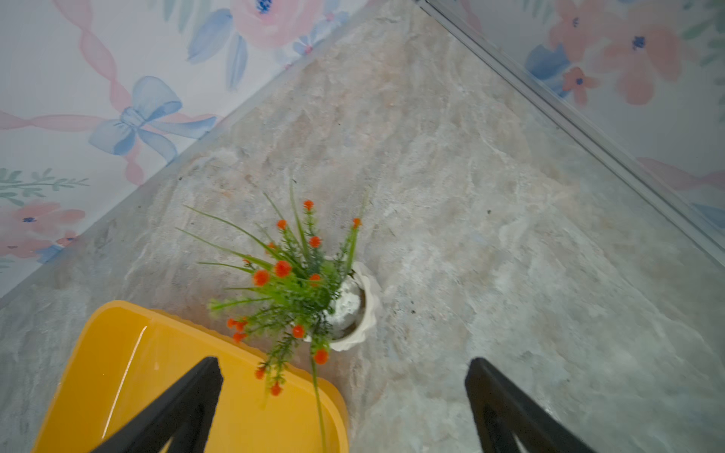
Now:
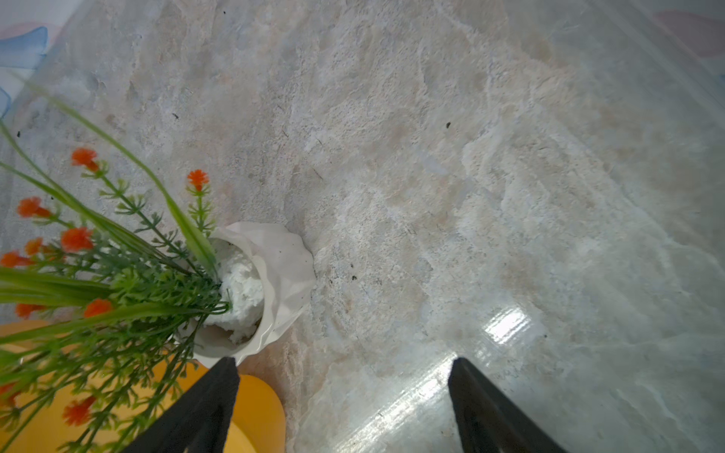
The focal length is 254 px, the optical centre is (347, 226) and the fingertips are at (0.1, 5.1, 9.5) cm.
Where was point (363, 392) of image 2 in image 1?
[413, 410]
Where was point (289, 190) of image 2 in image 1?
[369, 240]
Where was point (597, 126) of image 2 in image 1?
[597, 226]
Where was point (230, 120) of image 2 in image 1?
[333, 188]
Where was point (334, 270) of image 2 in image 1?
[398, 303]
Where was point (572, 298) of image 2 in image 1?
[587, 351]
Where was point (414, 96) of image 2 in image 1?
[465, 190]
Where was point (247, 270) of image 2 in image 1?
[347, 288]
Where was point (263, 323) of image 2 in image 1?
[363, 323]
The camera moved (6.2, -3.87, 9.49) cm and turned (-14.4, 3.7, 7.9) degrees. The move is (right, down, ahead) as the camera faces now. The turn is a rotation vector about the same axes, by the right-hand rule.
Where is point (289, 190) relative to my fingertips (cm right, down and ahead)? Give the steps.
Same point in image 1: (369, 240)
Lens distortion: small
With the camera's turn undone = (369, 240) rotated by (14.4, -3.7, -7.9) degrees = (350, 174)
Shift in x = 350 - 289 = 61 px
Pixels from centre = 350 - 347 = 3 px
Depth = (focal length × move right - pixels from centre × move ahead) / shift = (254 × 6.2 - 3 × 9.49) / 61 = (1574.8 - 28.47) / 61 = 1546.33 / 61 = 25.3 cm
Right of the camera ≈ -5.7 cm
Down from the camera ≈ -3.4 cm
From the fingertips = (right, down, depth) - fingertips = (-5.7, -3.4, 25.3) - (0.1, 5.1, 9.5) = (-5.8, -8.5, 15.8) cm
If I closed now, would that point be between the fingertips? no
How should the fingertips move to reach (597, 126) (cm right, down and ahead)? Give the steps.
Same point in image 1: (597, 226)
Lens distortion: small
With the camera's turn undone = (597, 226) rotated by (14.4, -3.7, -7.9) degrees = (571, 129)
Shift in x = 571 - 597 = -26 px
Pixels from centre = 571 - 347 = 224 px
Depth = (focal length × move right - pixels from centre × move ahead) / shift = (254 × 6.2 - 224 × 9.49) / (-26) = (1574.8 - 2125.76) / (-26) = -550.96 / (-26) = 21.2 cm
Right of the camera ≈ 21.0 cm
Down from the camera ≈ -7.9 cm
From the fingertips = (right, down, depth) - fingertips = (21.0, -7.9, 21.2) - (0.1, 5.1, 9.5) = (20.9, -13.0, 11.7) cm
If I closed now, would that point be between the fingertips? no
